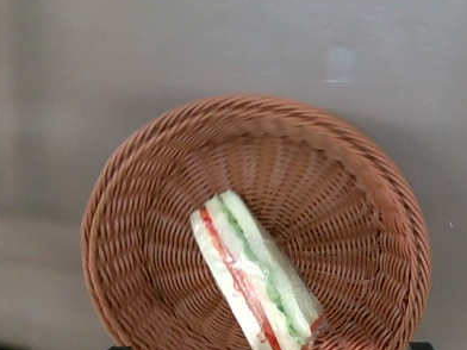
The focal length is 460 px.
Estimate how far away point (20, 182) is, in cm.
44.1
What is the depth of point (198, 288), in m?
0.441
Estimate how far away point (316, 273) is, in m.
0.432
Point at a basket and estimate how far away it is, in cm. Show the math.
Location: (329, 195)
Edge pixels: (83, 255), (429, 255)
Apparent size = 429 − 83 = 346 px
Physical size ≈ 29.2 cm
Distance from the camera = focal length × physical size / apparent size = 460 × 29.2 / 346 = 38.8 cm
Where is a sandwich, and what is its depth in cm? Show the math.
Location: (276, 311)
Edge pixels: (223, 294), (287, 259)
Apparent size = √((287 − 223)² + (294 − 259)²) = 73 px
Physical size ≈ 5.7 cm
Distance from the camera = focal length × physical size / apparent size = 460 × 5.7 / 73 = 35.9 cm
